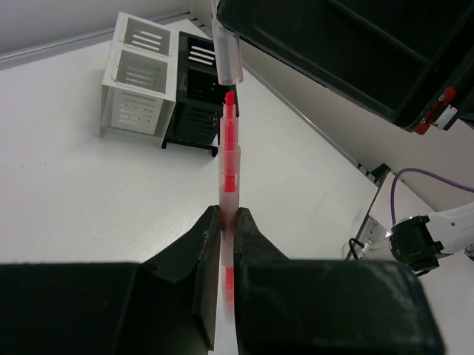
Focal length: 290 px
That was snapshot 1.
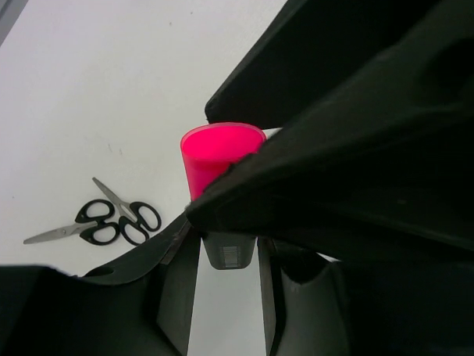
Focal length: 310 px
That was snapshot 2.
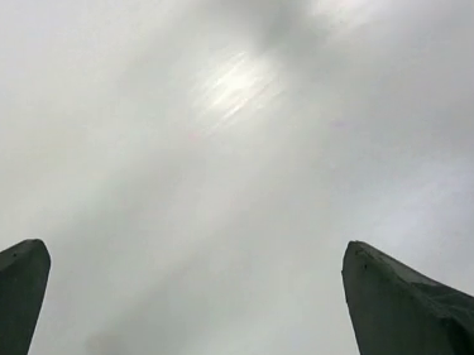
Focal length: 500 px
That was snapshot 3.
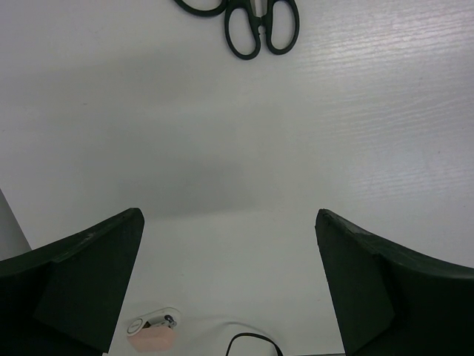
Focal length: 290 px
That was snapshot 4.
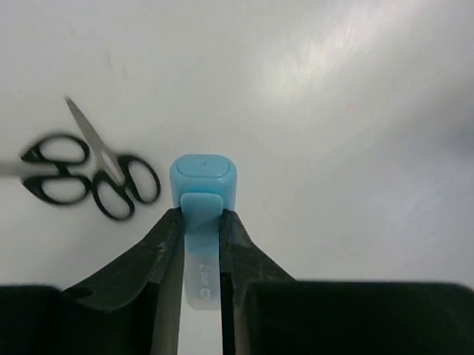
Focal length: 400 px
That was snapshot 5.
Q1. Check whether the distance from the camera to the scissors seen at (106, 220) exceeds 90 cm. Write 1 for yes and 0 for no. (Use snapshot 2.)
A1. 0

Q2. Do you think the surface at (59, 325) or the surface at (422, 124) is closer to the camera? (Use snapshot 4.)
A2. The surface at (59, 325).

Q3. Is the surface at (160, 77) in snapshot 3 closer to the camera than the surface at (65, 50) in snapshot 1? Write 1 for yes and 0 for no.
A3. 1

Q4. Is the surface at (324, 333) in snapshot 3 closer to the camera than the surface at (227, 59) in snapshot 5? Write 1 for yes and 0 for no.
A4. 0

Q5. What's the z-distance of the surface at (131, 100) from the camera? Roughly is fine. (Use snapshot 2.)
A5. 41 cm.

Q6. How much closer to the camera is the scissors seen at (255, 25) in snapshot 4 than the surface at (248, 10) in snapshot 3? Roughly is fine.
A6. 13 cm.

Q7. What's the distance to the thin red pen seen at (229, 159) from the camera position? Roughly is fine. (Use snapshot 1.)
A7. 13 cm.

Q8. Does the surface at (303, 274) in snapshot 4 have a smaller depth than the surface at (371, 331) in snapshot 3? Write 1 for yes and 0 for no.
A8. 0

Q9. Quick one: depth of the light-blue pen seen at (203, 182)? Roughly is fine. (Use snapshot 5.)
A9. 13 cm.

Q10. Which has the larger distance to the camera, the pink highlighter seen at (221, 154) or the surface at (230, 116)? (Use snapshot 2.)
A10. The surface at (230, 116).

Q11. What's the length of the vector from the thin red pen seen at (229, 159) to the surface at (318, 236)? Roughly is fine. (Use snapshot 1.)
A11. 50 cm.

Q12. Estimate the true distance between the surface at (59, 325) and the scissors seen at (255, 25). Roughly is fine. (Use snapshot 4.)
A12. 23 cm.

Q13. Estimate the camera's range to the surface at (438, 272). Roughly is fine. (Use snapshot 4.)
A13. 6 cm.

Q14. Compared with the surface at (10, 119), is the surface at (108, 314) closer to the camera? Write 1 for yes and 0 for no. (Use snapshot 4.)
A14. 1

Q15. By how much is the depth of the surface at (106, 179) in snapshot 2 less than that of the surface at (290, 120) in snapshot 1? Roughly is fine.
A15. 33 cm.

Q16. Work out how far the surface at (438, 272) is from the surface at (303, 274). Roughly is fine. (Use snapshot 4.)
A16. 27 cm.

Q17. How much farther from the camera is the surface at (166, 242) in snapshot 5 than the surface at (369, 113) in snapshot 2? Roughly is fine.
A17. 6 cm.

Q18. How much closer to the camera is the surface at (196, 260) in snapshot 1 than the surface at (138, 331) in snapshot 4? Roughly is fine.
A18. 26 cm.

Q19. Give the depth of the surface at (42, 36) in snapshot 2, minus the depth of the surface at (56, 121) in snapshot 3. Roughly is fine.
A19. 7 cm.

